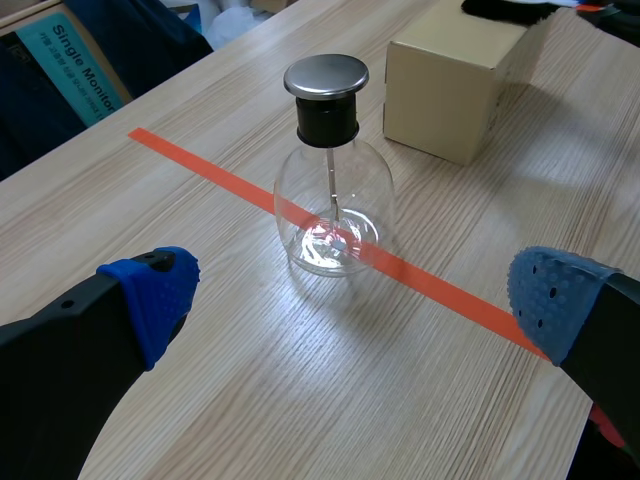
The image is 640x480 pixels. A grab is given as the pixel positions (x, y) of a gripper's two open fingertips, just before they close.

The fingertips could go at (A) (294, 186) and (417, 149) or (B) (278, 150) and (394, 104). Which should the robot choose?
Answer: B

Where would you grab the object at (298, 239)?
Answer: [[266, 116], [393, 133]]

